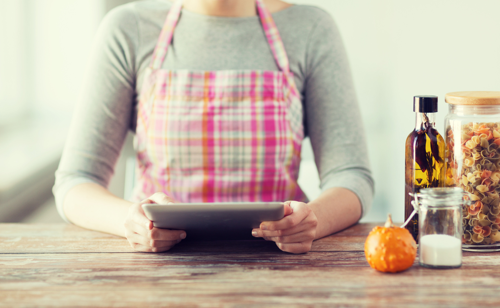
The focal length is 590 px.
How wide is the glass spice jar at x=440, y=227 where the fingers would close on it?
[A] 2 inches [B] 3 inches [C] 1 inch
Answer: [B]
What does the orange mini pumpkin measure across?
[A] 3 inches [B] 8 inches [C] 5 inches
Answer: [A]
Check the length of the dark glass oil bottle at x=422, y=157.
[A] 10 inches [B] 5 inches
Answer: [A]
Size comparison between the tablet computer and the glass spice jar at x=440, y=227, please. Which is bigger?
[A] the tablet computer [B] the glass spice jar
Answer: [A]
